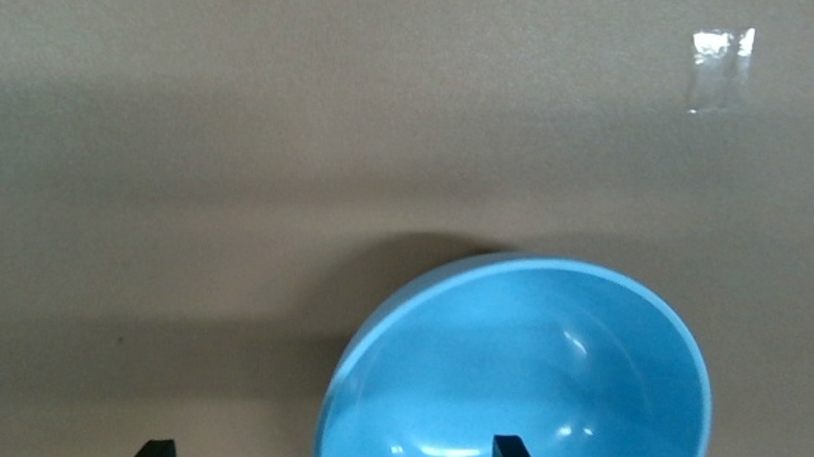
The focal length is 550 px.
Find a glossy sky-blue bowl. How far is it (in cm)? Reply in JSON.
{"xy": [556, 353], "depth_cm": 21.6}
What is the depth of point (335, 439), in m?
0.19
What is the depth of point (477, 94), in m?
0.20
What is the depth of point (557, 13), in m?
0.19
